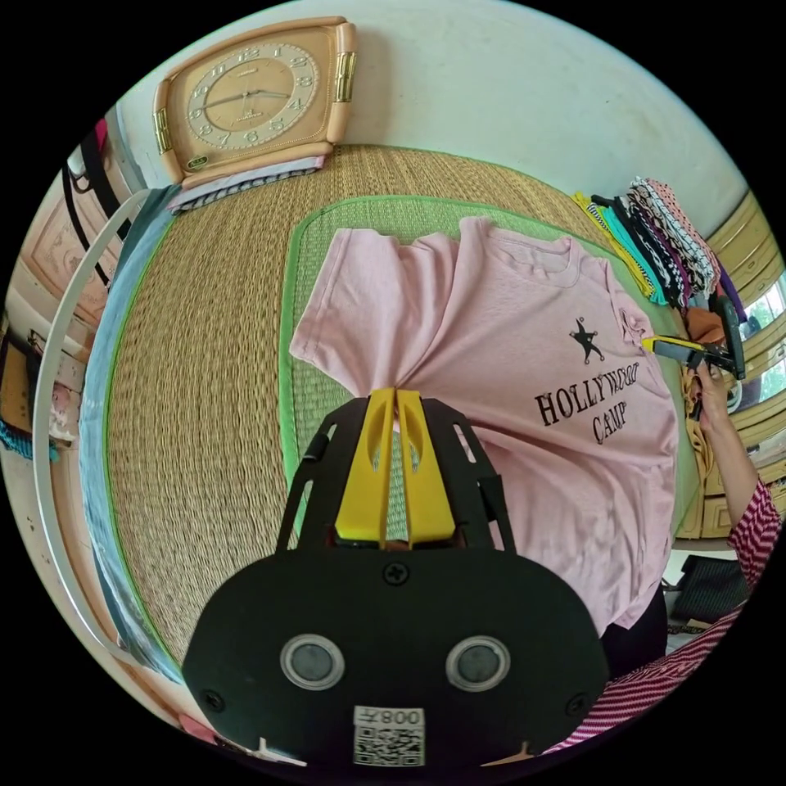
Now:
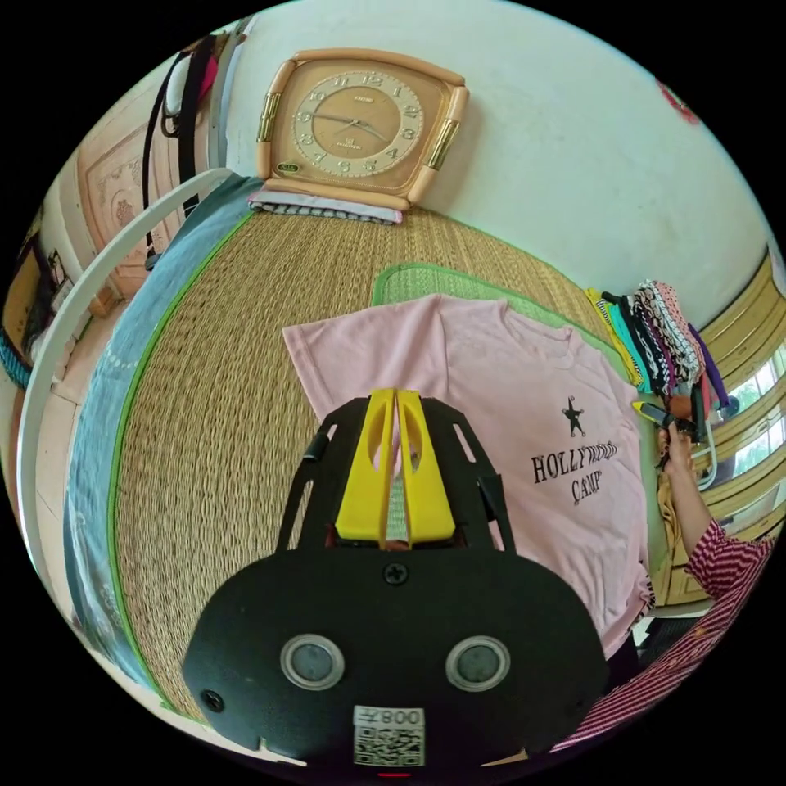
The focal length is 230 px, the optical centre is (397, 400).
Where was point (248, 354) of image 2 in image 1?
[176, 357]
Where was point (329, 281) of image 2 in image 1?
[244, 253]
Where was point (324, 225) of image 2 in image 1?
[241, 199]
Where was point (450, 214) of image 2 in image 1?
[386, 141]
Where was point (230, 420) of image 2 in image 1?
[172, 424]
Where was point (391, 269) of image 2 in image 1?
[312, 216]
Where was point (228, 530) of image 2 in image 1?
[192, 528]
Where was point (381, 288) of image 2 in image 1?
[299, 239]
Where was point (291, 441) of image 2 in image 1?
[221, 432]
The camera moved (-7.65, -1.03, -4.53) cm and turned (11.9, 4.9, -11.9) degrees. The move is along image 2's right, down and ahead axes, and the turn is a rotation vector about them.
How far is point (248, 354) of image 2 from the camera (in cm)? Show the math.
Match in image 1: (176, 357)
Lens distortion: too large to triangulate
Estimated depth ~ 20.4 cm
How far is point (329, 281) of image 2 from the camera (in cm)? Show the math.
Match in image 1: (244, 253)
Lens distortion: too large to triangulate
Estimated depth ~ 27.2 cm
